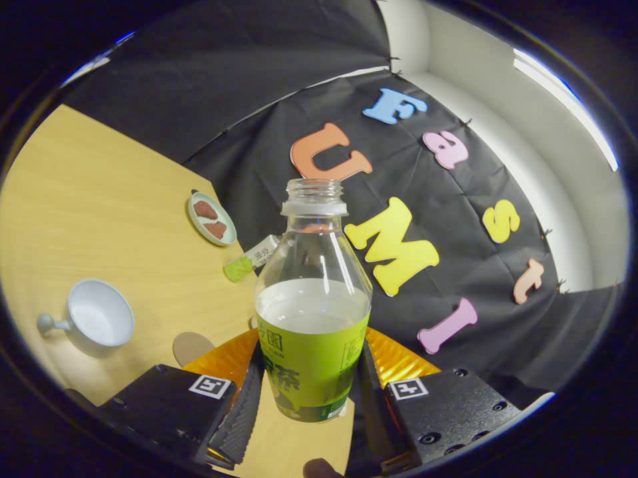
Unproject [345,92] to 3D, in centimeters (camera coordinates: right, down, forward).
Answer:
(14.6, -91.0, 88.2)

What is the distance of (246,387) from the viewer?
0.240 feet

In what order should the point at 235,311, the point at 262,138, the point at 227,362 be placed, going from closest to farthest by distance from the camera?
the point at 227,362 → the point at 235,311 → the point at 262,138

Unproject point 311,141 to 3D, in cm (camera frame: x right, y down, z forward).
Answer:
(-3.2, -49.3, 84.6)

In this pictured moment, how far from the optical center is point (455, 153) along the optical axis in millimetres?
809

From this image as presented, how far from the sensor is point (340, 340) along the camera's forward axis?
0.096 metres

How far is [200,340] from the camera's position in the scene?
319 mm

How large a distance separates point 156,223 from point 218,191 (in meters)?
0.475

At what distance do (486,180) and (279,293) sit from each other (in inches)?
45.64

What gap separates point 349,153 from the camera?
838 millimetres

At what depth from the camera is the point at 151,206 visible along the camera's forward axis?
434 mm

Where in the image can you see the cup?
[98,313]

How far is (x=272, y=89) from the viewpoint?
775 mm

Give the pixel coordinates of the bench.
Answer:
[103, 219]

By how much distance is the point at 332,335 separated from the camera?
94mm

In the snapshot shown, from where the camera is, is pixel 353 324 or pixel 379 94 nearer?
pixel 353 324

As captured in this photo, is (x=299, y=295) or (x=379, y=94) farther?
(x=379, y=94)

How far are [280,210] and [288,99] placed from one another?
0.712 m

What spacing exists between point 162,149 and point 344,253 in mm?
1092
